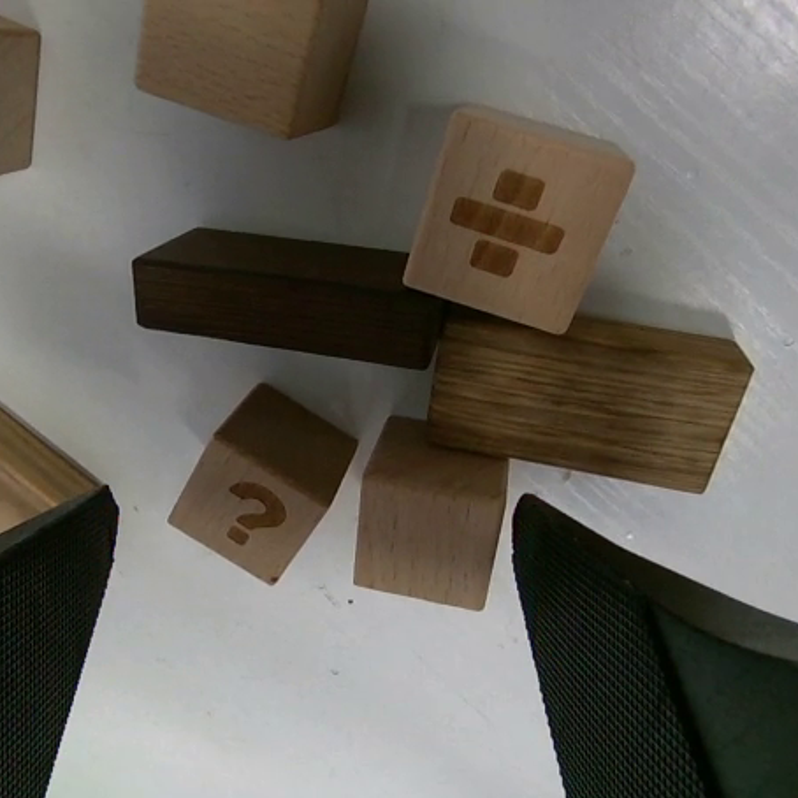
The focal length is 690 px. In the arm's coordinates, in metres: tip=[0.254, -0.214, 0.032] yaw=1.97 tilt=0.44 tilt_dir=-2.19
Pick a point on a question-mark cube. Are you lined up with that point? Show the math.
Question-mark cube: at (261, 480)
Going straight down, the gripper lands at: (311, 507)
Error right in the picture: about -0.011 m
Error up in the picture: about 0.005 m
Picture right, in the arm's axes = (cos(yaw), sin(yaw)) = (cos(1.97), sin(1.97)) = (-0.389, 0.921)
Picture up, in the arm's axes = (-sin(yaw), cos(yaw)) = (-0.921, -0.389)
Move = error right * picture right + error up * picture up = -0.011 * (-0.389, 0.921) + 0.005 * (-0.921, -0.389) = (0.000, -0.012) m
Goal = tip + move = (0.254, -0.214) + (0.000, -0.012) = (0.254, -0.226) m
Length of the move = sqrt(0.000^2 + (-0.012)^2) = 0.012 m
Lined up (within 0.02 m)? 0.012 < 0.02, so yes
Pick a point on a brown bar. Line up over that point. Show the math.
Brown bar: at (591, 401)
Going straight down, the gripper lands at: (311, 507)
Error right in the picture: about 0.054 m
Error up in the picture: about 0.026 m
Picture right, in the arm's axes = (cos(yaw), sin(yaw)) = (cos(1.97), sin(1.97)) = (-0.389, 0.921)
Picture up, in the arm's axes = (-sin(yaw), cos(yaw)) = (-0.921, -0.389)
Move = error right * picture right + error up * picture up = 0.054 * (-0.389, 0.921) + 0.026 * (-0.921, -0.389) = (-0.045, 0.040) m
Goal = tip + move = (0.254, -0.214) + (-0.045, 0.040) = (0.209, -0.174) m
Length of the move = sqrt((-0.045)^2 + 0.040^2) = 0.060 m
Lined up before moving (within 0.02 m)? 0.060 >= 0.02, so no
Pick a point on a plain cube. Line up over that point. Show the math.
Plain cube: at (431, 512)
Going straight down, the gripper lands at: (311, 507)
Error right in the picture: about 0.026 m
Error up in the picture: about 0.004 m
Picture right, in the arm's axes = (cos(yaw), sin(yaw)) = (cos(1.97), sin(1.97)) = (-0.389, 0.921)
Picture up, in the arm's axes = (-sin(yaw), cos(yaw)) = (-0.921, -0.389)
Move = error right * picture right + error up * picture up = 0.026 * (-0.389, 0.921) + 0.004 * (-0.921, -0.389) = (-0.014, 0.022) m
Goal = tip + move = (0.254, -0.214) + (-0.014, 0.022) = (0.240, -0.192) m
Length of the move = sqrt((-0.014)^2 + 0.022^2) = 0.026 m
Lined up before moving (within 0.02 m)? 0.026 >= 0.02, so no
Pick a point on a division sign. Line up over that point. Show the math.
Division sign: at (514, 220)
Going straight down, the gripper lands at: (311, 507)
Error right in the picture: about 0.035 m
Error up in the picture: about 0.063 m
Picture right, in the arm's axes = (cos(yaw), sin(yaw)) = (cos(1.97), sin(1.97)) = (-0.389, 0.921)
Picture up, in the arm's axes = (-sin(yaw), cos(yaw)) = (-0.921, -0.389)
Move = error right * picture right + error up * picture up = 0.035 * (-0.389, 0.921) + 0.063 * (-0.921, -0.389) = (-0.072, 0.008) m
Goal = tip + move = (0.254, -0.214) + (-0.072, 0.008) = (0.182, -0.206) m
Length of the move = sqrt((-0.072)^2 + 0.008^2) = 0.072 m
Lined up before moving (within 0.02 m)? 0.072 >= 0.02, so no
